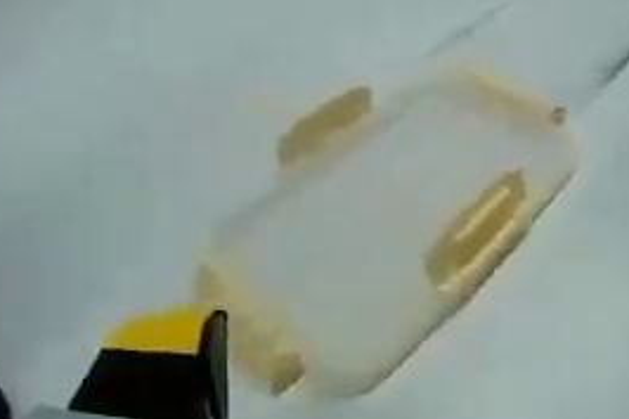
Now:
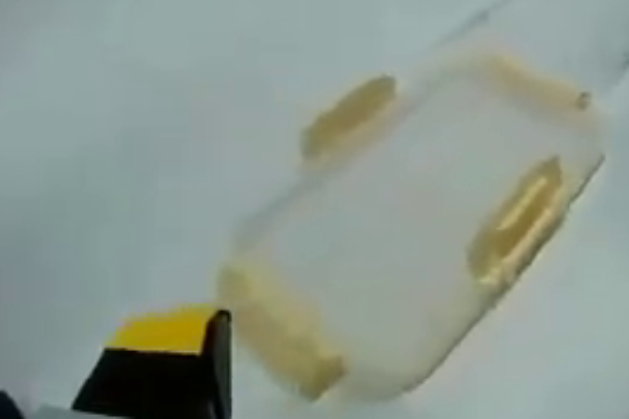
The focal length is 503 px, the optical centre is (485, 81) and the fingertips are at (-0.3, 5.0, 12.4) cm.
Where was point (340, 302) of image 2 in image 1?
[306, 303]
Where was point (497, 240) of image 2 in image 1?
[456, 249]
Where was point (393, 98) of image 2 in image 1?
[370, 110]
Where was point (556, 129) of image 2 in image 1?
[533, 142]
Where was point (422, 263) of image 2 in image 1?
[386, 270]
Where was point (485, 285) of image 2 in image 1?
[445, 292]
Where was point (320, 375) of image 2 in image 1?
[279, 371]
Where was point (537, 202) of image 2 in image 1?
[499, 213]
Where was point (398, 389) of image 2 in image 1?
[358, 389]
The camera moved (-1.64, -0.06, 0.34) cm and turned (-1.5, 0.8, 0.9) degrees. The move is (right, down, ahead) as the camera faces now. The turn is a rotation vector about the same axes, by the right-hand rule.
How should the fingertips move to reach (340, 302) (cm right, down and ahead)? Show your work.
Same point in image 1: (306, 303)
Lens distortion: too large to triangulate
Depth by eye ≈ 18.2 cm
Right of the camera ≈ -5.8 cm
Down from the camera ≈ 8.8 cm
From the fingertips = (right, down, depth) - fingertips = (-5.8, 8.8, 18.2) - (-0.3, 5.0, 12.4) = (-5.5, 3.8, 5.8) cm
Would closing now pinch that exact spot? no
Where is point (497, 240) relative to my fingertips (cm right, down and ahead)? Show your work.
Same point in image 1: (456, 249)
Lens distortion: small
Without the rotation = (456, 249) rotated by (1.5, -0.8, -0.9) degrees = (452, 235)
Disparity in x = 452 - 497 = -45 px
Pixels from centre = 452 - 485 = -33 px
Depth = (focal length × move right - pixels from centre × move ahead) / disparity = (503 × (-1.64) - (-33) × 0.34) / (-45) = (-824.92 - (-11.22)) / (-45) = -813.7 / (-45) = 18.1 cm
Right of the camera ≈ 0.5 cm
Down from the camera ≈ 5.9 cm
From the fingertips = (right, down, depth) - fingertips = (0.5, 5.9, 18.1) - (-0.3, 5.0, 12.4) = (0.8, 0.9, 5.7) cm
Would closing now pinch that exact spot? no
